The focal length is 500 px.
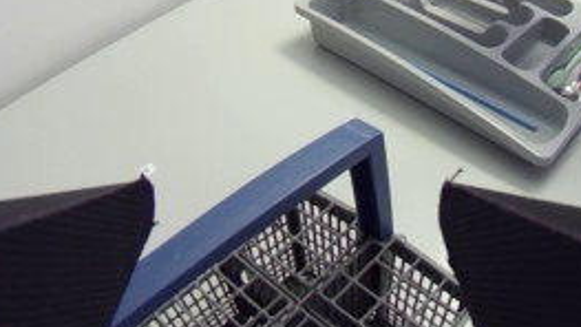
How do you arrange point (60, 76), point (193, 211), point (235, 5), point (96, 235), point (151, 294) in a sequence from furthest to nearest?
1. point (235, 5)
2. point (60, 76)
3. point (193, 211)
4. point (151, 294)
5. point (96, 235)

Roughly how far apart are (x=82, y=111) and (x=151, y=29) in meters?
0.188

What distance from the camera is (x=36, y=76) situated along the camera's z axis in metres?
0.651

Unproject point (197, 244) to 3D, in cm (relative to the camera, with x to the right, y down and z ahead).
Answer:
(-3.2, 2.9, 17.4)

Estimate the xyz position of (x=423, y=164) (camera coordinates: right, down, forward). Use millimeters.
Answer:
(127, 3, 472)

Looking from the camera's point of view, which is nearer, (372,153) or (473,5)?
(372,153)

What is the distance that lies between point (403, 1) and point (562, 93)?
0.253m

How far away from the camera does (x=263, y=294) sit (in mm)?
290

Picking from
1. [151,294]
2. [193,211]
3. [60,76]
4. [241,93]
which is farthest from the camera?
[60,76]

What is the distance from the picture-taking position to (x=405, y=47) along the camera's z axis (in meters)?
0.592

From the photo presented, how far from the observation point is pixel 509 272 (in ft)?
0.242

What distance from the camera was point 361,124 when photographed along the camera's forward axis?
21.9cm

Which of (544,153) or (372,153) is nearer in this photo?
(372,153)

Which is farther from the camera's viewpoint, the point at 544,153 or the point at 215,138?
the point at 215,138

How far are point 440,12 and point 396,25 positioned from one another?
78 millimetres

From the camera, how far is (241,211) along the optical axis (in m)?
0.183

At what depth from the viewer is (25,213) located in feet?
0.220

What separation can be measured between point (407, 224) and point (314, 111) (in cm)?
17.6

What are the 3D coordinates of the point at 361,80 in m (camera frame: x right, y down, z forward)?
(0.082, -0.095, 0.572)

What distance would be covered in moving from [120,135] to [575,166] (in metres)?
0.488

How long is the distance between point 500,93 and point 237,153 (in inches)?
11.47

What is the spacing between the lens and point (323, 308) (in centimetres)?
27.1

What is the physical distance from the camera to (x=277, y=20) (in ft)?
2.244
